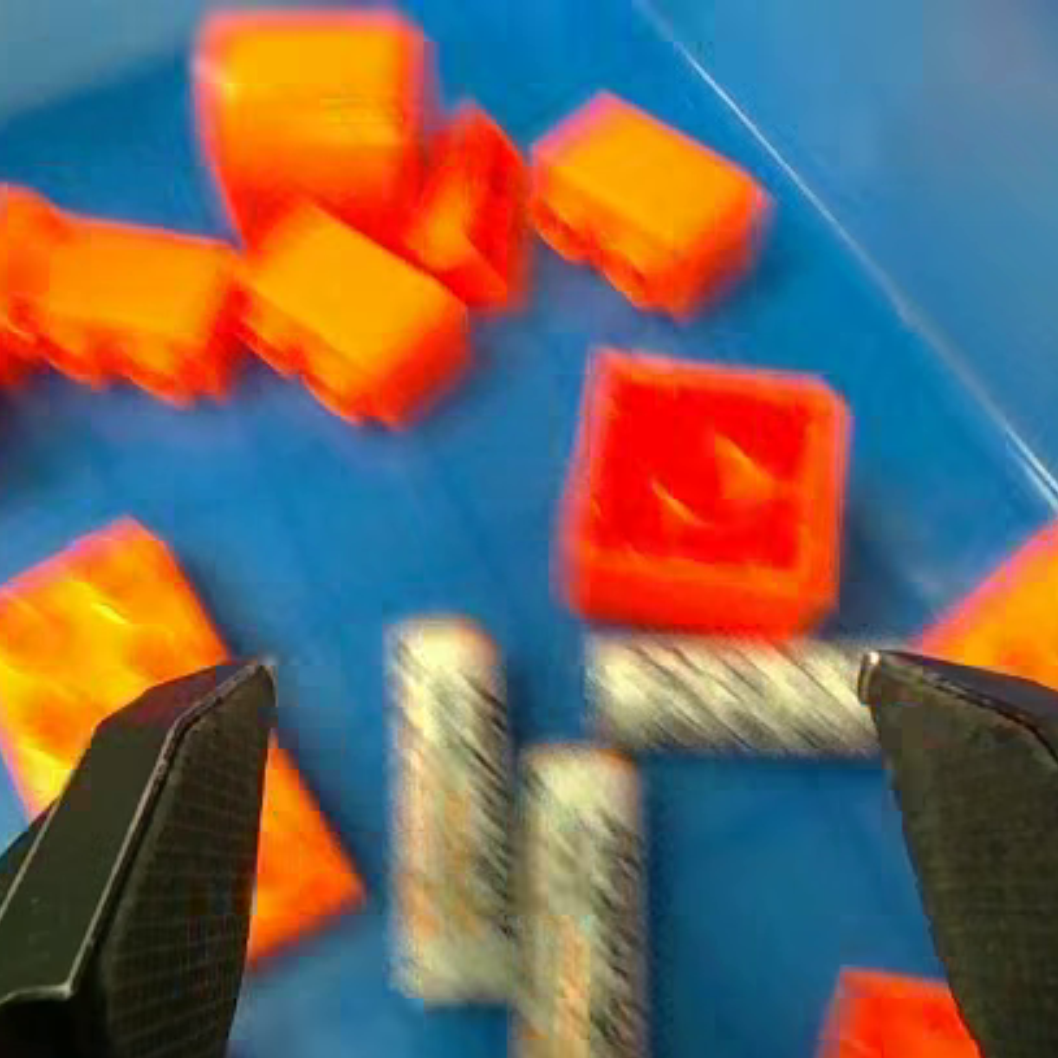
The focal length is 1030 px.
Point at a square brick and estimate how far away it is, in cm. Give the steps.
Location: (703, 492)
Endpoints: (689, 631), (722, 368)
Size in pixels = √((722 − 689)² + (631 − 368)²) = 265 px
Actual size ≈ 3.9 cm
Depth = focal length × actual size ÷ size in pixels = 1030 × 3.9 ÷ 265 = 15.2 cm
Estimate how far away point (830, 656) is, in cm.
14.0
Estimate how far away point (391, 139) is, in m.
0.164
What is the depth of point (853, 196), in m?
0.173
